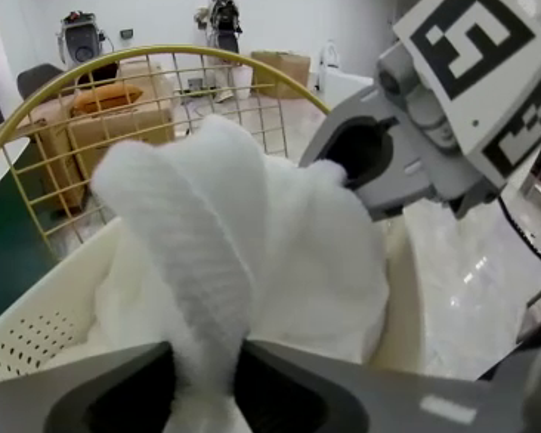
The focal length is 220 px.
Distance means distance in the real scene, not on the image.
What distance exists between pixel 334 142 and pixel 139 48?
248 mm

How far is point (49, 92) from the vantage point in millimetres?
137

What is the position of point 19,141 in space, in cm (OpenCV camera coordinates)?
(-89.1, -32.3, 46.6)

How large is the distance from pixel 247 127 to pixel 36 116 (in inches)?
66.63

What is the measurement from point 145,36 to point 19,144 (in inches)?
113.08

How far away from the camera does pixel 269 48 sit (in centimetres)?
324.0

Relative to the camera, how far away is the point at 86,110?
2.685 ft

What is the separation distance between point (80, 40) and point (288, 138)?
199.8cm

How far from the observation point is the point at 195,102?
8.622ft

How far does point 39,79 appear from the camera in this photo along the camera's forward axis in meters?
0.798

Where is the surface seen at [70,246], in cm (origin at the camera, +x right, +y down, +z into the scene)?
(-89.4, 12.6, 72.9)

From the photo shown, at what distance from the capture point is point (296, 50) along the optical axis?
137.50 inches

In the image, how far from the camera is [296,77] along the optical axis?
306.2cm

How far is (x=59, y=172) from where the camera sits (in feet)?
2.340

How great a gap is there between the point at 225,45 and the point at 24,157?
271.8 centimetres

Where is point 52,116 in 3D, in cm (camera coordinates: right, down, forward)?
(-89.2, -48.0, 61.6)

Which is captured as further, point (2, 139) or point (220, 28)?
point (220, 28)

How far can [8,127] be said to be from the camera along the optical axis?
0.105 metres

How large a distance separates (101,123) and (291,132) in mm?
1662
